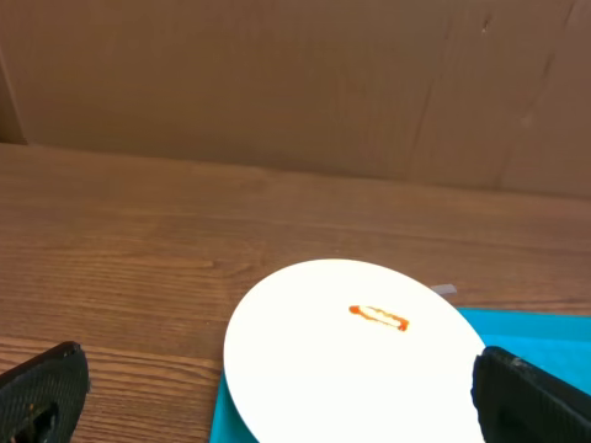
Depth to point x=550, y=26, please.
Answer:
Point x=550, y=26 appears at a camera distance of 500 mm.
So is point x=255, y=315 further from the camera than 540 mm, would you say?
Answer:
no
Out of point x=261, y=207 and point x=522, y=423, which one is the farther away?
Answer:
Of point x=261, y=207 and point x=522, y=423, the one farther from the camera is point x=261, y=207.
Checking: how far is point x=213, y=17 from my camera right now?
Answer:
Point x=213, y=17 lies at roughly 518 mm from the camera.
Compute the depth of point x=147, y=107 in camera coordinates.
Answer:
Relative to the camera, point x=147, y=107 sits at a depth of 598 mm.
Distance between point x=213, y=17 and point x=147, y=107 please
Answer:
distance from point x=213, y=17 to point x=147, y=107 is roughly 171 mm
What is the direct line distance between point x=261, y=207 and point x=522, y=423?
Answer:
Measured in 3D, the distance from point x=261, y=207 to point x=522, y=423 is 443 mm.
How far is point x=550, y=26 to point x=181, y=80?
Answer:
As the crow flies, point x=550, y=26 to point x=181, y=80 is 485 mm.
